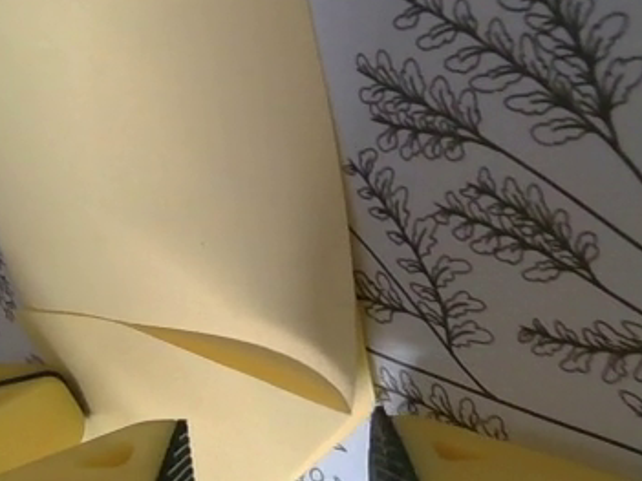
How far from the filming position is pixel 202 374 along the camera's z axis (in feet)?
0.403

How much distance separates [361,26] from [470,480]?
0.159ft

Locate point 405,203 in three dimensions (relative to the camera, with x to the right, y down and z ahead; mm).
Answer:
(10, -4, 84)

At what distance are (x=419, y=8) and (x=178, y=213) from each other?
0.168ft

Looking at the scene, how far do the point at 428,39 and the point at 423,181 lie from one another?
0.016 metres

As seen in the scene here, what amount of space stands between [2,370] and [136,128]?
3.44 inches

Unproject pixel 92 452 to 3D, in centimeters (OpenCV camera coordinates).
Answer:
(-2.5, 2.3, 8.0)

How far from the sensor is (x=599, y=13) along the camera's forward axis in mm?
62

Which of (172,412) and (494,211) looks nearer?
(494,211)

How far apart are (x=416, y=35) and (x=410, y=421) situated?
4.5 cm

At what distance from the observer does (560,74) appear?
0.066m

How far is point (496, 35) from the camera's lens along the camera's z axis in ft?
0.224

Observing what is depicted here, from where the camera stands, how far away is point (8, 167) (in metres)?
0.134

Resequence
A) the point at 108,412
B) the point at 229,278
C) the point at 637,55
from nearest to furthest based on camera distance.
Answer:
the point at 637,55, the point at 229,278, the point at 108,412

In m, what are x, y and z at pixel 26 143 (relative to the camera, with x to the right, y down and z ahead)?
(-0.054, -0.018, 0.125)

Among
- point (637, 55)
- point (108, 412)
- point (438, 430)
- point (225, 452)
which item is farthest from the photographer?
point (108, 412)

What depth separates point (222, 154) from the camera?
9.7 cm

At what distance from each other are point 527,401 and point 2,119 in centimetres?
10.1

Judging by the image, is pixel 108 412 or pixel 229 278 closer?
pixel 229 278

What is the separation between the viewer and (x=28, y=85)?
117 millimetres

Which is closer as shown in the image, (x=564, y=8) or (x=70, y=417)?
(x=564, y=8)

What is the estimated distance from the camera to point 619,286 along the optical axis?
7.2 centimetres

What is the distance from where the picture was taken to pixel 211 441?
130mm
